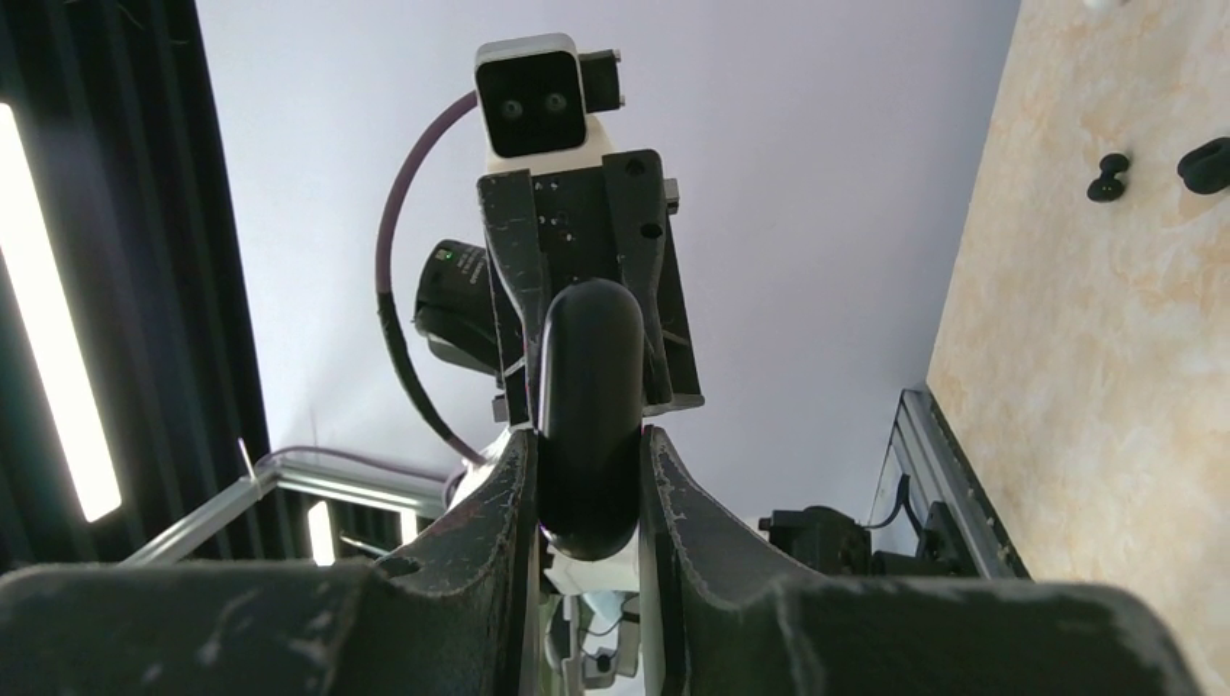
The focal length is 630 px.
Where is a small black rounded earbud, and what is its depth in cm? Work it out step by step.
Location: (1104, 192)
Edges: (1100, 202), (1123, 154)
Size in the image = sqrt((1123 - 1100)^2 + (202 - 154)^2) = 53 px
Actual size: about 2.8 cm
Distance = focal length * actual size / size in the image = 630 * 2.8 / 53 = 33.3 cm
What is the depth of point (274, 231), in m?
0.864
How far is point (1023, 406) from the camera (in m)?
0.436
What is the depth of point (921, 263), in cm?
69.4
